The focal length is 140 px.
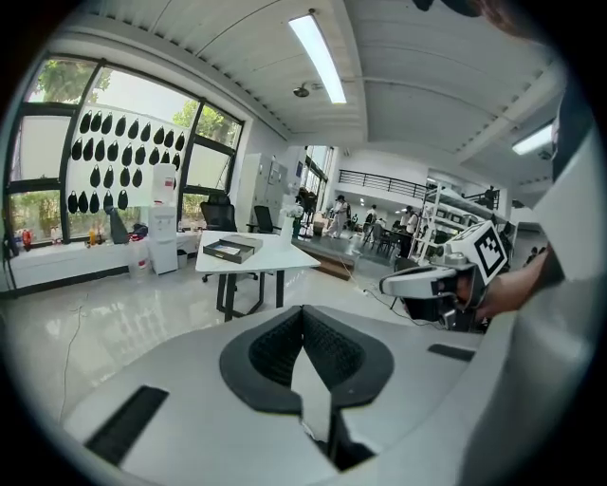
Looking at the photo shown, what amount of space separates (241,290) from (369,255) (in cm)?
299.9

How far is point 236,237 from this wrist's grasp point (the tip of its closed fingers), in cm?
94.0

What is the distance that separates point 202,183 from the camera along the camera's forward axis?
7.060ft

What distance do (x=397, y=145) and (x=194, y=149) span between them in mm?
3643

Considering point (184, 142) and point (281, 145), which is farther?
point (281, 145)

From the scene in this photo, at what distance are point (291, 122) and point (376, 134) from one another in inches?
71.50

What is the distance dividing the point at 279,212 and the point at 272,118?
81.50 inches

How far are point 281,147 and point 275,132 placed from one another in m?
0.412

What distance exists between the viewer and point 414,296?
0.145 metres

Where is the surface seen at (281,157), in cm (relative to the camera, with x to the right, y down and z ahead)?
(-52.6, -209.2, 327.7)

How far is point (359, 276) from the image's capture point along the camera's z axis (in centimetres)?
271.1

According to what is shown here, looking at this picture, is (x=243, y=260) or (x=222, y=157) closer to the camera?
(x=243, y=260)

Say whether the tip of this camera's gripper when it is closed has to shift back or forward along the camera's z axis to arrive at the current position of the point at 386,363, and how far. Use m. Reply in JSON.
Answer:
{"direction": "back", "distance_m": 0.049}

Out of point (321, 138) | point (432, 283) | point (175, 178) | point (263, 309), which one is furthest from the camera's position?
point (321, 138)

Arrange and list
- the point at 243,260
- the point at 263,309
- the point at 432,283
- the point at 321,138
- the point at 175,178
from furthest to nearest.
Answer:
1. the point at 321,138
2. the point at 175,178
3. the point at 263,309
4. the point at 243,260
5. the point at 432,283

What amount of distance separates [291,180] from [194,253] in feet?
10.243

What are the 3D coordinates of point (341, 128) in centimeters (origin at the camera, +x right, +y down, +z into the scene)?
(84.0, -236.0, 250.9)

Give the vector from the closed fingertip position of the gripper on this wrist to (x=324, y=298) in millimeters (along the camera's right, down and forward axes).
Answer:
(296, 732, 1712)

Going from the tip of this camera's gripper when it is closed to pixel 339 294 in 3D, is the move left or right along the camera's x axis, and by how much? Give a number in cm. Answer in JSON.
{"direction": "right", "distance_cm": 52.9}

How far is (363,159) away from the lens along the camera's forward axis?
188.73 inches

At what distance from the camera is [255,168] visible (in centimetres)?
223.9

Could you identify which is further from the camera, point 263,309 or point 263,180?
point 263,180

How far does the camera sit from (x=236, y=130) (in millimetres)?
2302

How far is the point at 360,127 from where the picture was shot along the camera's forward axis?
2.286 meters

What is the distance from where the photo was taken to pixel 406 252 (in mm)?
3476

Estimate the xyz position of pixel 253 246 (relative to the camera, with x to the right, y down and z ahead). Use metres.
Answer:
(-0.291, 0.037, 0.832)

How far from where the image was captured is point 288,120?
2555 mm
